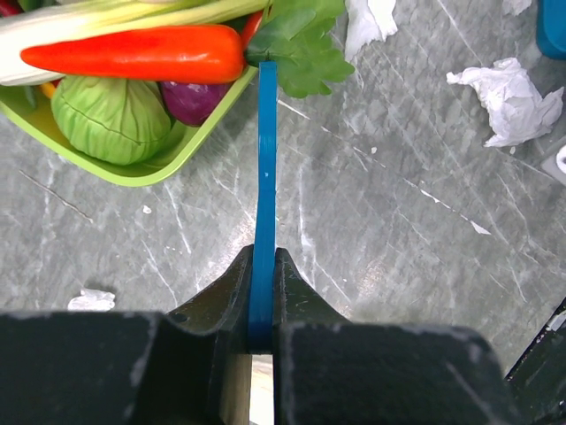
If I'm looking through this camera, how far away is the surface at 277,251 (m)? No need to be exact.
The depth is 0.13 m.

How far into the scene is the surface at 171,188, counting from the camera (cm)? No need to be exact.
It's about 38 cm away.

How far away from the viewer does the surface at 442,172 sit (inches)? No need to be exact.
About 14 in.

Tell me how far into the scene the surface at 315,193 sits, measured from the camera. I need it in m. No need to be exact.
Roughly 0.37 m.

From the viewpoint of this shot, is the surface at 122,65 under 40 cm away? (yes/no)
yes

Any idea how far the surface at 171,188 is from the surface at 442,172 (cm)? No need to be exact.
Just about 29 cm.

